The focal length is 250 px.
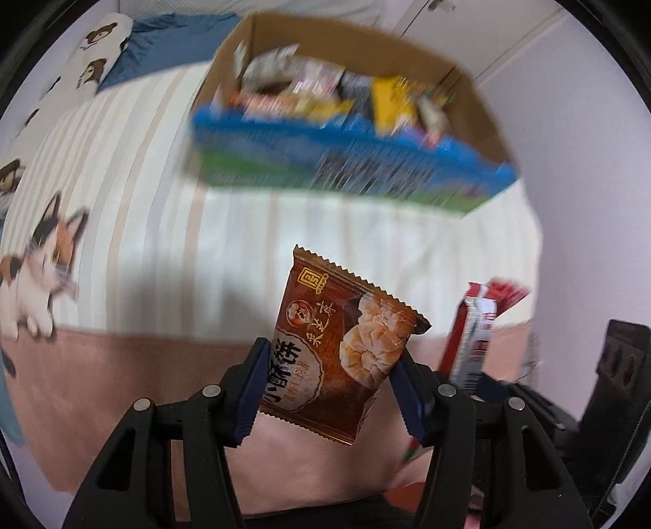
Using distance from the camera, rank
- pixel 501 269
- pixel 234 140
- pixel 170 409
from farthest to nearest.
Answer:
pixel 501 269 > pixel 234 140 > pixel 170 409

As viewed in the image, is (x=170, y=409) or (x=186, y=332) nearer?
(x=170, y=409)

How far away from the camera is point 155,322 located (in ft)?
0.69

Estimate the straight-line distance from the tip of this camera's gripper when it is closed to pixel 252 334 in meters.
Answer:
0.13

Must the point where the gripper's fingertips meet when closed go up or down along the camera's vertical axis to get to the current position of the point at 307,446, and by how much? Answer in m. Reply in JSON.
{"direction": "down", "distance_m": 0.173}

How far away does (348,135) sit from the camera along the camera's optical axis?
0.18m

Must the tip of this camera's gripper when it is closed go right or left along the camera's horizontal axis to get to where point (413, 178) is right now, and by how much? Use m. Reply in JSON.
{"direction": "right", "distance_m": 0.095}

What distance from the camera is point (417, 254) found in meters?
0.30

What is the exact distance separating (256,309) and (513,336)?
41.0 cm

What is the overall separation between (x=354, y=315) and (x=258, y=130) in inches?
6.17

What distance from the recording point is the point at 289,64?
0.27 m

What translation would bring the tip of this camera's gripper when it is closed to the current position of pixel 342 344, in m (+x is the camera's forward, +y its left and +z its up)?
(-0.031, -0.008, 0.006)

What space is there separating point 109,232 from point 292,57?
13.69 inches

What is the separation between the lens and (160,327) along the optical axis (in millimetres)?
211

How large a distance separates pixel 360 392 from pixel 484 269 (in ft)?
1.10

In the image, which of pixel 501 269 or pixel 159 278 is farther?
pixel 501 269

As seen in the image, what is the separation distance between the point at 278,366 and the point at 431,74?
469mm

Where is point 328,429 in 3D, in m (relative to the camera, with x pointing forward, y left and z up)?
(0.106, -0.002, -0.076)

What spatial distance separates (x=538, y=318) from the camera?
35.9 cm

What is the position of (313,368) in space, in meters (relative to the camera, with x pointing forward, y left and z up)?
(0.103, 0.005, -0.041)

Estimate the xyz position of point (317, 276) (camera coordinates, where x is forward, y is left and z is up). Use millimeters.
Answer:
(101, 3, -1)

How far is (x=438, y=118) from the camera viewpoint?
311 mm

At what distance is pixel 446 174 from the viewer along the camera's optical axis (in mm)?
230

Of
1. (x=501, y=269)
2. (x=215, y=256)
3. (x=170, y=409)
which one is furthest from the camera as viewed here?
(x=501, y=269)

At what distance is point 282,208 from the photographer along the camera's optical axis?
0.27m

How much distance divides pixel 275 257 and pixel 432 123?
11.83 inches
